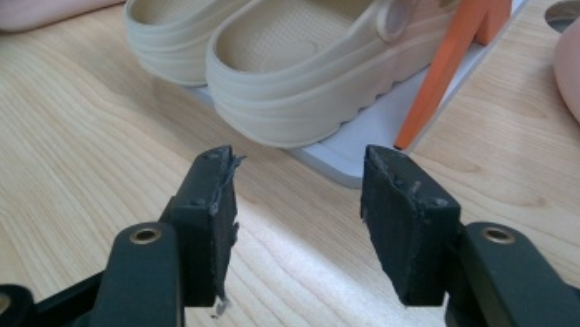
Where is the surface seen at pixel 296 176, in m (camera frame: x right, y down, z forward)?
(0.004, 0.008, 0.220)

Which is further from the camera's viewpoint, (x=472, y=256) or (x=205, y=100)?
(x=205, y=100)

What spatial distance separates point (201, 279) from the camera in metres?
0.08

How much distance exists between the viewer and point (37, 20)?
0.36 meters

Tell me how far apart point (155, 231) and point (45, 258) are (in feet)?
0.61

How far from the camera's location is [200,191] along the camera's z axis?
79mm

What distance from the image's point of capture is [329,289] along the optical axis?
18.0 cm

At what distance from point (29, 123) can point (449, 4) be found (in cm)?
31.9

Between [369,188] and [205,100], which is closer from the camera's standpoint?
[369,188]

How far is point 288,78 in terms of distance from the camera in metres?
0.18

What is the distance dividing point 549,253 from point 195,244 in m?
0.18

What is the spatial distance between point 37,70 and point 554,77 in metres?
0.41

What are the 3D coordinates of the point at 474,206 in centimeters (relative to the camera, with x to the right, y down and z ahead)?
(9.7, 2.3, 19.6)

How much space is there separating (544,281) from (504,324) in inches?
0.47

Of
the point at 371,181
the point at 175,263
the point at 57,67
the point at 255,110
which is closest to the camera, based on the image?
the point at 175,263

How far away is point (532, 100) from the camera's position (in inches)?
9.12

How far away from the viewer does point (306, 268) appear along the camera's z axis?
7.37 inches

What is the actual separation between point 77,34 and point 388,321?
1.223 ft

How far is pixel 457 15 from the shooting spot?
17.4 centimetres

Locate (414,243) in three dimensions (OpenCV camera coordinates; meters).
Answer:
(0.026, 0.016, 0.076)

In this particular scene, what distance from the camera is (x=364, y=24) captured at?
0.19 meters

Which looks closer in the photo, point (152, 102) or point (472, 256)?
point (472, 256)

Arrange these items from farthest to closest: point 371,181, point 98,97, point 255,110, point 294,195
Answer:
point 98,97 → point 294,195 → point 255,110 → point 371,181
